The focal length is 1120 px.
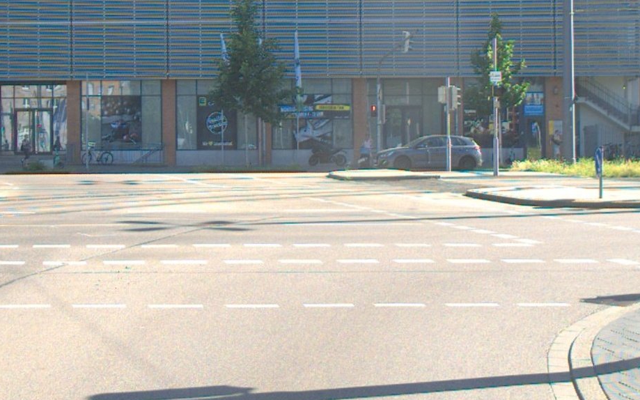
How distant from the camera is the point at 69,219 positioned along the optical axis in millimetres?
18641

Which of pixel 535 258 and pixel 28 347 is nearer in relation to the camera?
pixel 28 347

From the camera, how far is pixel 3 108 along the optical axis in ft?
210

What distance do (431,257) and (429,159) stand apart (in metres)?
31.6

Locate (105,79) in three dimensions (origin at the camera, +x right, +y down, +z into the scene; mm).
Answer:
(-11892, -6343, 61572)

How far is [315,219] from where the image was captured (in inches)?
757

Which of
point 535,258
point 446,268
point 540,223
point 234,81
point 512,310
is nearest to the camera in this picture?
point 512,310

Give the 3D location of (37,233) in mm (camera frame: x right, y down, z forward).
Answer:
(-4037, 469, 15857)

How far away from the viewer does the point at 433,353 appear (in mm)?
8187

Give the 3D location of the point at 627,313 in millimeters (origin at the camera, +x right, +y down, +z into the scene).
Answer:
(2678, 945, 10163)

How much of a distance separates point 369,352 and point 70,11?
184ft

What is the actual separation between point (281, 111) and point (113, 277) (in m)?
51.6

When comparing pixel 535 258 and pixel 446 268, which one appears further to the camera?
pixel 535 258

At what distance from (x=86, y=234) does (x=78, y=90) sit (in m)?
47.6

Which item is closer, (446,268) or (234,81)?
(446,268)

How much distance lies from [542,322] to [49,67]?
55.1 meters

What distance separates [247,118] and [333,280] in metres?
42.9

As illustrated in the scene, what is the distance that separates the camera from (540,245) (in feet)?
51.3

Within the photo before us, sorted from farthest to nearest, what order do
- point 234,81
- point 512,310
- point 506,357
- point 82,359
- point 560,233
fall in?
point 234,81 → point 560,233 → point 512,310 → point 506,357 → point 82,359

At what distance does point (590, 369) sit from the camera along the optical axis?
25.8 ft

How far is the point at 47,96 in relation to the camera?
6408cm

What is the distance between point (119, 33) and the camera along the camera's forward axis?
202 feet

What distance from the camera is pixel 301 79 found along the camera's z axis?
62988 millimetres
